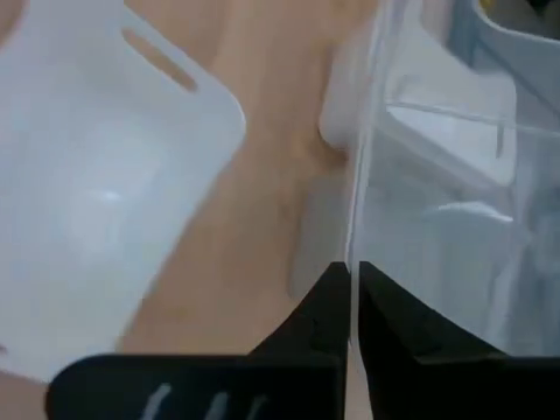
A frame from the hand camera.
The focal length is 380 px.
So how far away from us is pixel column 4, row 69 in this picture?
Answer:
26.4cm
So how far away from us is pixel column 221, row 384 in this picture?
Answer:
3.6cm
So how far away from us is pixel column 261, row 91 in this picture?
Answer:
35.8cm
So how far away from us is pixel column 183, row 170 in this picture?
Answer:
31.3cm
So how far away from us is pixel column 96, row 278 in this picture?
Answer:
27.4cm
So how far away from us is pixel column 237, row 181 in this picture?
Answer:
33.5cm
